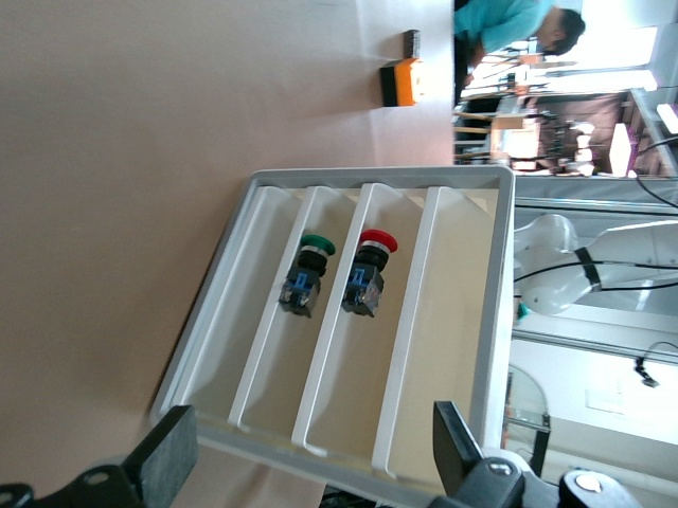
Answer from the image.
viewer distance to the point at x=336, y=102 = 0.655 m
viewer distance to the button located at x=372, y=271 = 0.372 m
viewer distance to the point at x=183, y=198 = 0.393 m
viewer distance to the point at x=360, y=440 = 0.323 m
